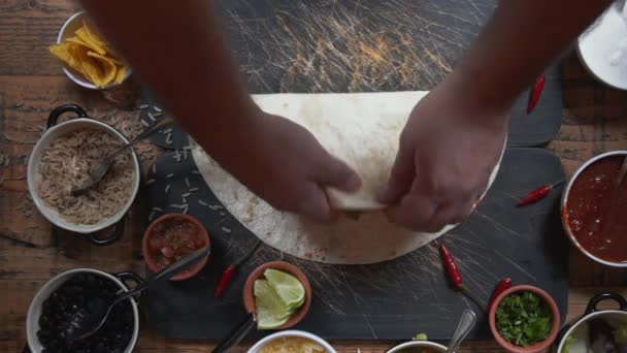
Query: length the bowl of tortilla chips at [88, 56] please
Give it in mm. Leave out the unit.
Result: 78
Query: need width of the metal pot of rice
Give it in mm. Leave out the unit.
Result: 111
Query: For a two-finger grasp, how wide is the bowl of lime wedge at [277, 295]? Give it in mm. Leave out the unit.
Result: 65
